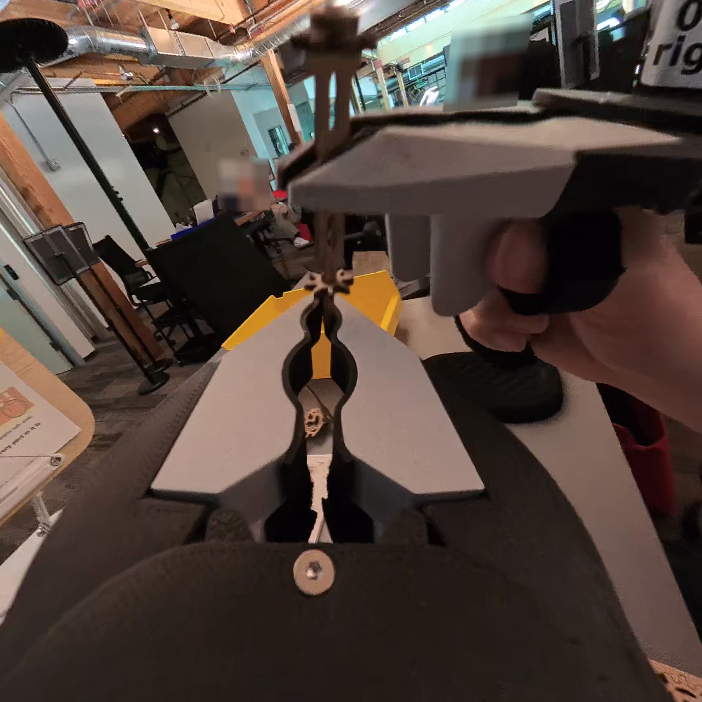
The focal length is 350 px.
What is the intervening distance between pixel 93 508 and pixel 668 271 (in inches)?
7.30

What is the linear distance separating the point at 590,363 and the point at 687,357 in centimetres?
3.2

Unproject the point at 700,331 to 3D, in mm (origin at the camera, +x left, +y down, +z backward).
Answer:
(-132, -9, -144)

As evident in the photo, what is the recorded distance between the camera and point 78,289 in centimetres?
409.7

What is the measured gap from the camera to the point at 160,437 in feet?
0.24

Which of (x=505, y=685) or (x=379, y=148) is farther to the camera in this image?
(x=379, y=148)

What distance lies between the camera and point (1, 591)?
43.9 cm

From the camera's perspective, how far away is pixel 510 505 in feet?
0.22

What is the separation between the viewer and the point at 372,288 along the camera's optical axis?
717 mm

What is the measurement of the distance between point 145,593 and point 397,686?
1.35 inches

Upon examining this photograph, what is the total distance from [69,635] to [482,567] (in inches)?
2.19

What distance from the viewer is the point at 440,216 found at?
9.4cm

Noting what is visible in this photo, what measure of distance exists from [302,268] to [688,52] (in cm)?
409.6

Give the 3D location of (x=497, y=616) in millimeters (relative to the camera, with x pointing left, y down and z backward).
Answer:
(-19, 34, -50)

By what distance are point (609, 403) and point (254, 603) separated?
3.910ft

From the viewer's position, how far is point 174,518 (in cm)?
6.1

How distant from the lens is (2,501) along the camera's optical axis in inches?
14.32

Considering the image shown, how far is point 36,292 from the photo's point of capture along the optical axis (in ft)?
10.87

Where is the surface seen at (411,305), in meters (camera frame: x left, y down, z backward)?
(-0.125, -0.104, -0.767)
